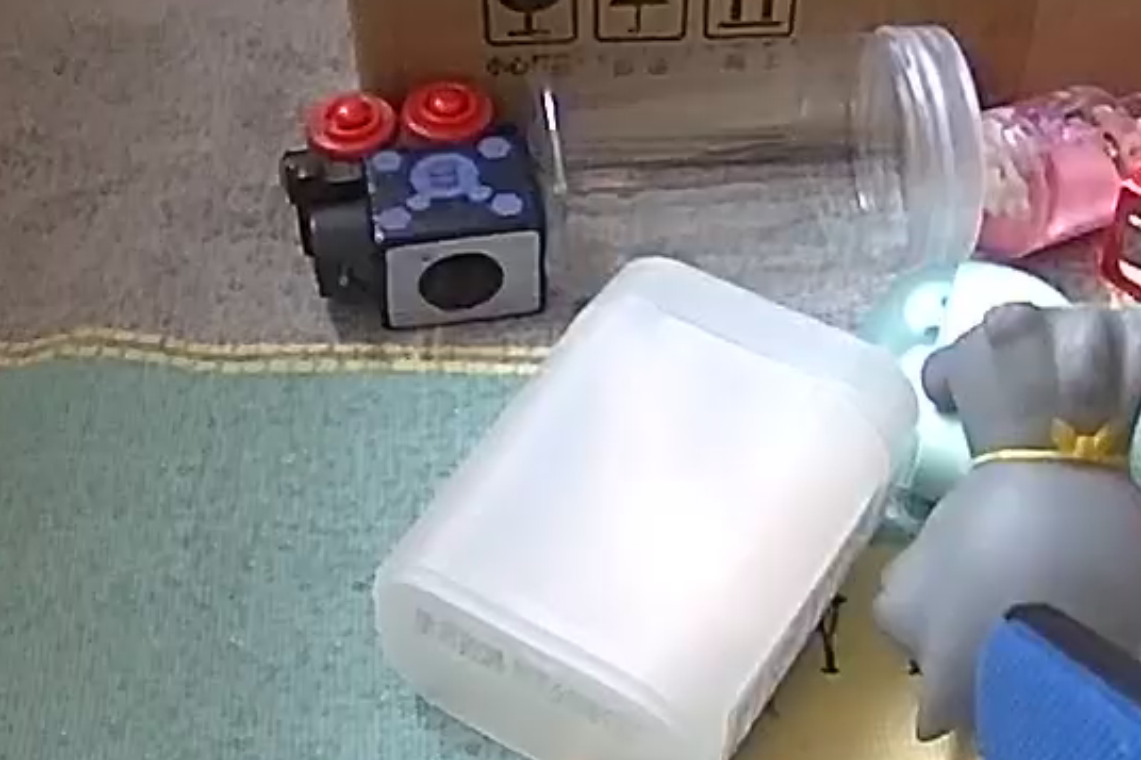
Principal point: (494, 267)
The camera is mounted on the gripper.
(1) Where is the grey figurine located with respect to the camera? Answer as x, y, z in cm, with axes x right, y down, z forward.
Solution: 9.6, 4.6, 24.8
